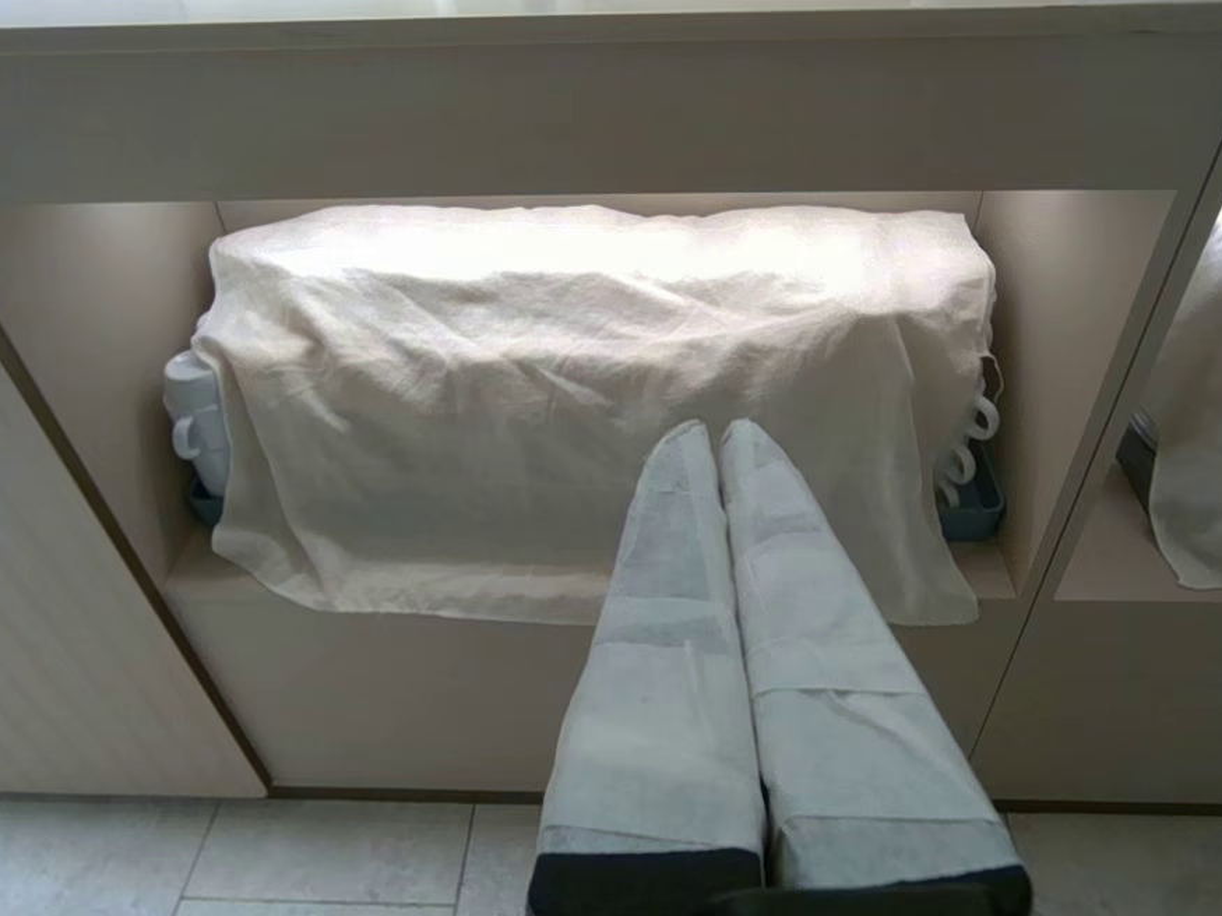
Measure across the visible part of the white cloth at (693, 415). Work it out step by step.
True size ~ 67.4 cm
Opposite edges: (226, 415), (971, 415)
Size in the image = 971 - 226 = 745 px
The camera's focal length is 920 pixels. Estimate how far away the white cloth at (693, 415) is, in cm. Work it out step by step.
Depth = focal length * true size / size in the image = 920 * 67.4 / 745 = 83.2 cm
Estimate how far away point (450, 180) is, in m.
0.568
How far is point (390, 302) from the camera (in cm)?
85.4
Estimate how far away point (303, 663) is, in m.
0.938
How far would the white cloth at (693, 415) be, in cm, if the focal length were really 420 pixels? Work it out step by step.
Depth = focal length * true size / size in the image = 420 * 67.4 / 745 = 38.0 cm
